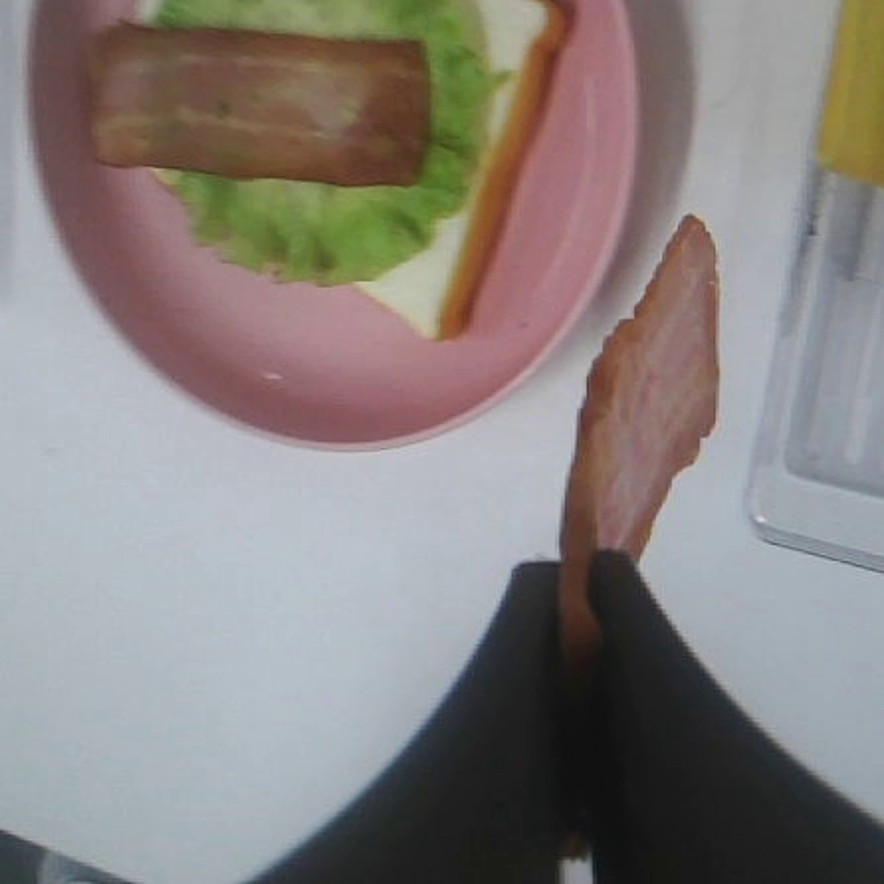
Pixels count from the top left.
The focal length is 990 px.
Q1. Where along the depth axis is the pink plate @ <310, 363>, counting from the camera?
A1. around 33.8 centimeters

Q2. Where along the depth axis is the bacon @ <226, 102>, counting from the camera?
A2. around 30.5 centimeters

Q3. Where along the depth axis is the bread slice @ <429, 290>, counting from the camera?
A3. around 30.4 centimeters

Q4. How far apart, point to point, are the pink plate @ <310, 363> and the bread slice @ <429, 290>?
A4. around 6.0 centimeters

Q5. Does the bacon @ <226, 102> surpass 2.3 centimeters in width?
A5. yes

